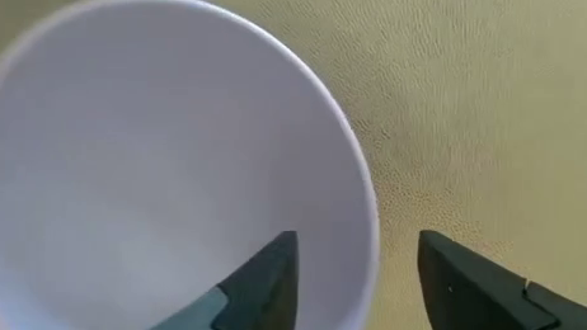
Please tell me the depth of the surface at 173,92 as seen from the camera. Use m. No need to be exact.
0.16 m
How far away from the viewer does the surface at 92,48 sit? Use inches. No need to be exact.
6 in
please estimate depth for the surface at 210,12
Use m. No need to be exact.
0.14 m
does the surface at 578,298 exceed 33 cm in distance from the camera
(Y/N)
N
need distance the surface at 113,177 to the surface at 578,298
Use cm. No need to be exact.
21 cm
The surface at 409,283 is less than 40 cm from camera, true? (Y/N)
Y
